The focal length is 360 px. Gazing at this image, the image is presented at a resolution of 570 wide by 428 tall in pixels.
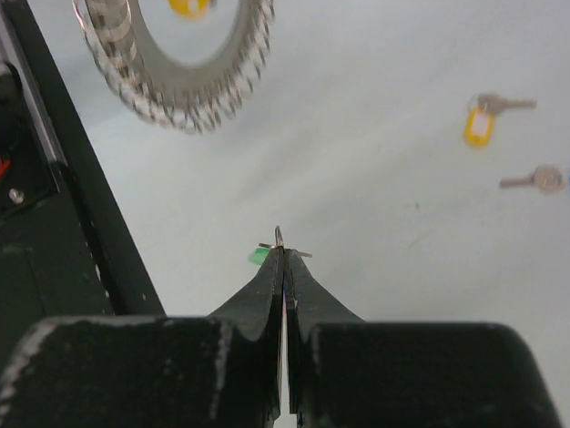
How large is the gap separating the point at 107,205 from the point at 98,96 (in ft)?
0.478

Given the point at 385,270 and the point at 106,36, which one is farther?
the point at 385,270

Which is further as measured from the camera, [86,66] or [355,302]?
[86,66]

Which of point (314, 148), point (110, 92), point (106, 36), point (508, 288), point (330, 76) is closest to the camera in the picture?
point (106, 36)

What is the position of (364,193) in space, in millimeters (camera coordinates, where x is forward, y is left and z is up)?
(337, -75, 19)

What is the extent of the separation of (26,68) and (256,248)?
0.400m

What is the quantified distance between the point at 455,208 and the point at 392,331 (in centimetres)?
32.2

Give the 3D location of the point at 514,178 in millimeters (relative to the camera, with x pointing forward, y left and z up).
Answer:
(323, -211, 33)

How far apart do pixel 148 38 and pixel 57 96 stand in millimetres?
345

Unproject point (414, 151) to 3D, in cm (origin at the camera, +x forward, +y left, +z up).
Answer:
(34.5, -12.6, 6.1)

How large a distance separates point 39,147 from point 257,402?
0.450 metres

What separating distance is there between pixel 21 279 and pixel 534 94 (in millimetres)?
542

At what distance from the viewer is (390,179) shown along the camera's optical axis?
1.110 feet

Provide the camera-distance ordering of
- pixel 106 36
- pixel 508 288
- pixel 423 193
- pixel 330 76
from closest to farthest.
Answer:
pixel 106 36 < pixel 508 288 < pixel 423 193 < pixel 330 76

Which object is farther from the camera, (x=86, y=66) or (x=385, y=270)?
(x=86, y=66)

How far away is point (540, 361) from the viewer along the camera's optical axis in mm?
270

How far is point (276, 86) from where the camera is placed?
15.53 inches

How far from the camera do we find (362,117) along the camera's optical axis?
36.6cm

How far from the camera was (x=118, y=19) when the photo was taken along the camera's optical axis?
0.528 feet

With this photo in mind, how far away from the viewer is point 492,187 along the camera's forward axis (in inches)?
12.70

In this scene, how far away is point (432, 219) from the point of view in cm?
32.0

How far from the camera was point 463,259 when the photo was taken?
304mm

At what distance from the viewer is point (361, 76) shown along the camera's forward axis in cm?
38.3
